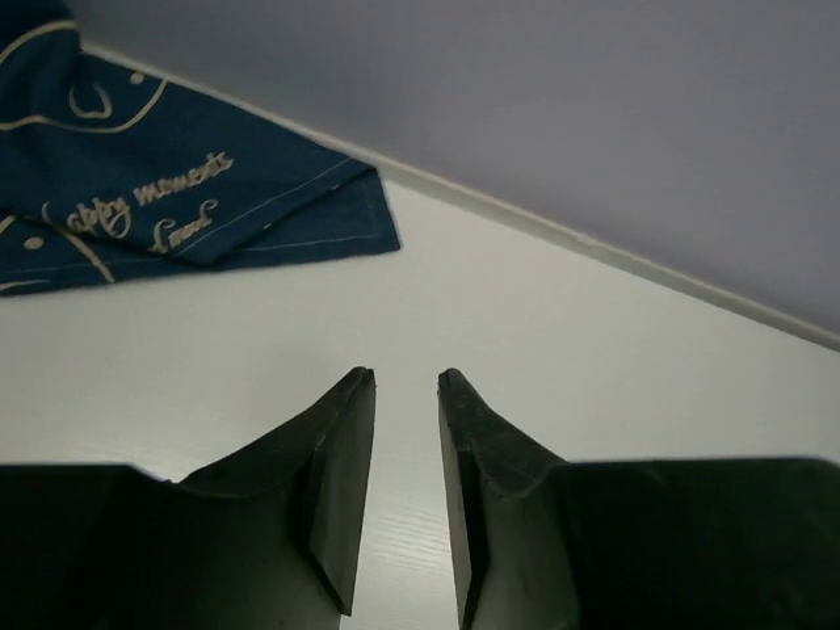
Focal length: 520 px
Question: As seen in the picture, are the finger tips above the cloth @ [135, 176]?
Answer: no

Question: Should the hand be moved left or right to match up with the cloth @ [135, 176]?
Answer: left

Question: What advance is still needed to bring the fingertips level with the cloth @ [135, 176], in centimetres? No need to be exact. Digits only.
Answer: 27

